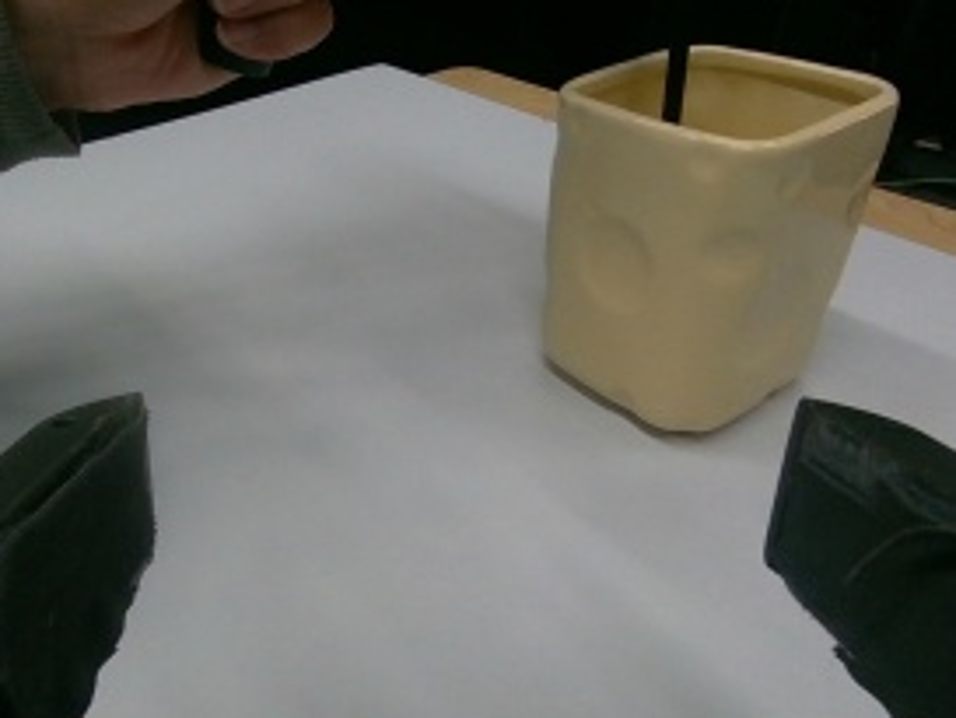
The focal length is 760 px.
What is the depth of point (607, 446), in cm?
27.5
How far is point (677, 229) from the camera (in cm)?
22.4
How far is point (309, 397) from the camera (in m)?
0.308
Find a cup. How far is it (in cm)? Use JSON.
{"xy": [709, 208], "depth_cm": 21.4}
